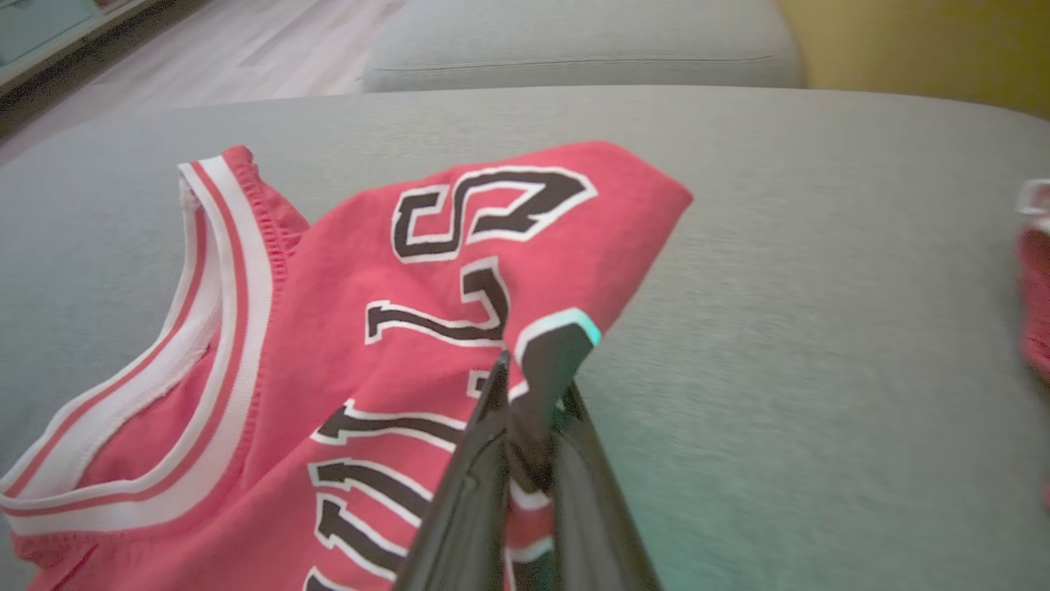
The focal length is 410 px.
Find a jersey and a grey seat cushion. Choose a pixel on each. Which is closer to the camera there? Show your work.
Jersey: pixel (235, 470), depth ≈ 14.8 cm
Grey seat cushion: pixel (454, 43), depth ≈ 50.7 cm
Compare the depths: 14.8 < 50.7
Answer: jersey
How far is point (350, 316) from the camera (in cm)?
15.1
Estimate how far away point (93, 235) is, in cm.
28.0
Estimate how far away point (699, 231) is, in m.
0.229
